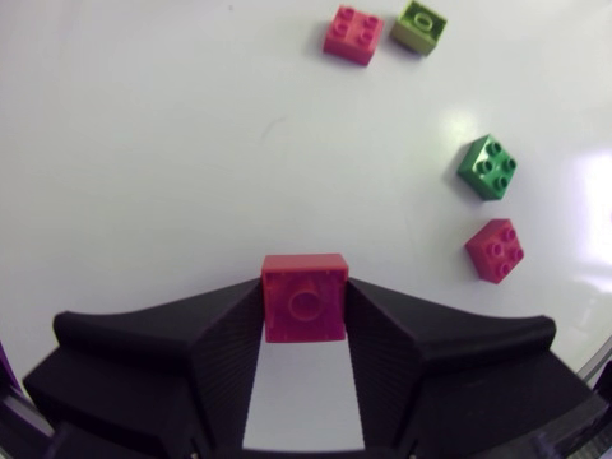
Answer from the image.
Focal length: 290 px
the held brick at x=304, y=297 distance from viewpoint: 10.0 cm
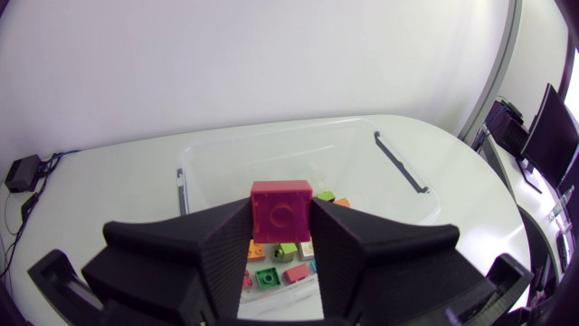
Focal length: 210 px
the red brick at x=281, y=210 distance from viewpoint: 9.8 cm
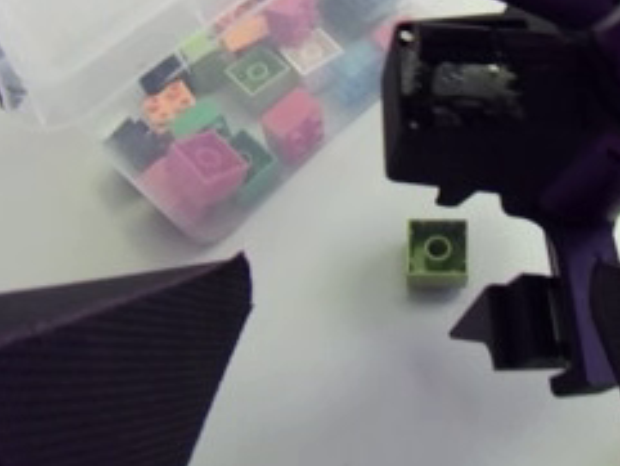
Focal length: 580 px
the spot at pixel x=502, y=464 distance from viewpoint: 26.1 cm
